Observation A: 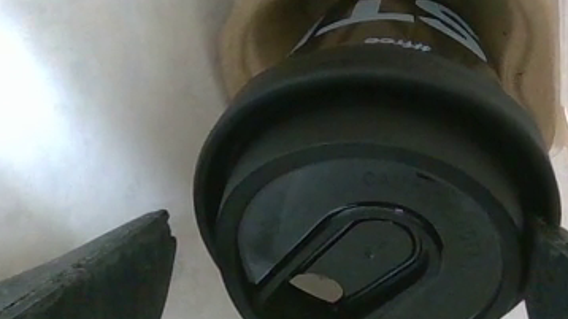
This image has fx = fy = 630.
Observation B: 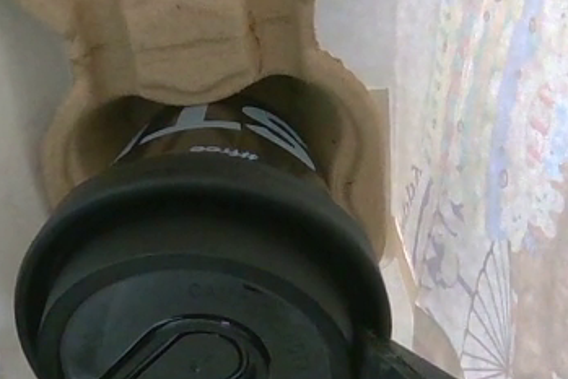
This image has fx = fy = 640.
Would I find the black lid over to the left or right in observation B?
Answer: Left
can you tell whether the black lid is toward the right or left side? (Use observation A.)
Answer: Right
